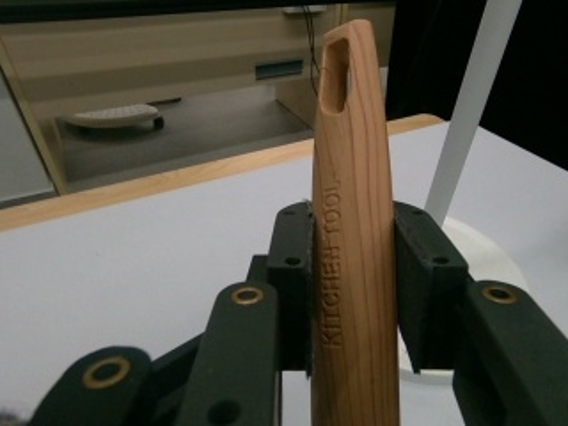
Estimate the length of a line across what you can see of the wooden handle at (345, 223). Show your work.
Actual size ≈ 1.8 cm
Opposite edges: (316, 223), (391, 223)
Size in the image = 391 − 316 = 75 px
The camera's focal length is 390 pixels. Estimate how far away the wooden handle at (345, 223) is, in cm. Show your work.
Distance = focal length × actual size / size in the image = 390 × 1.8 / 75 = 9.4 cm
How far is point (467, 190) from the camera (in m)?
0.496
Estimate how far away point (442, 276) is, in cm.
7.5
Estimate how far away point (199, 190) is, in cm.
46.7
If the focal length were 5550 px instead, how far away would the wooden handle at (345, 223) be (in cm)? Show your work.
Distance = focal length × actual size / size in the image = 5550 × 1.8 / 75 = 133.2 cm
